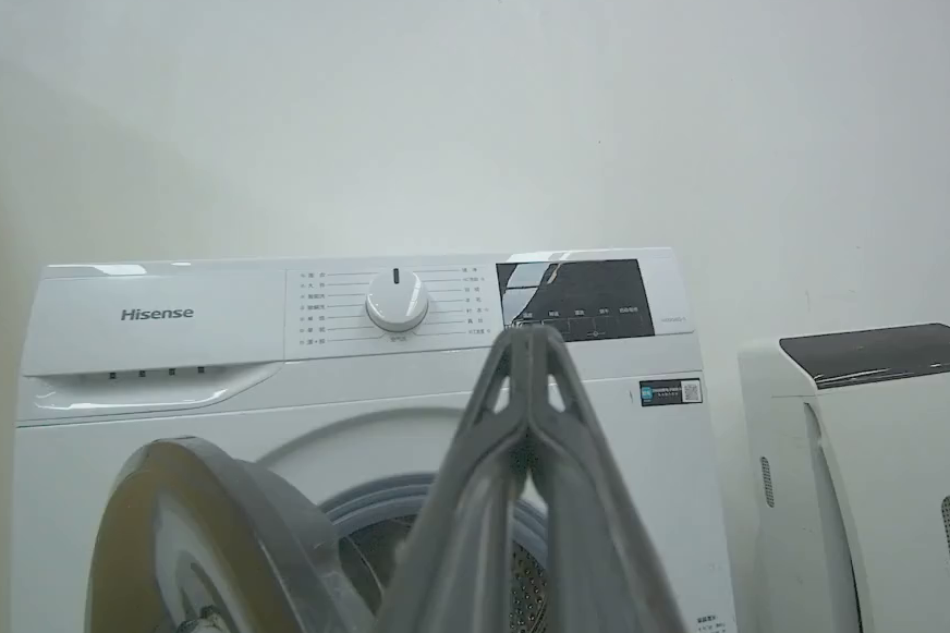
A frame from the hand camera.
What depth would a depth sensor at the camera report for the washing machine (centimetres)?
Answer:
It's about 43.7 centimeters away.
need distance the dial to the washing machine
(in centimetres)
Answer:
Roughly 19.3 centimeters in a straight line.
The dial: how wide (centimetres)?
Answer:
5.4 centimeters
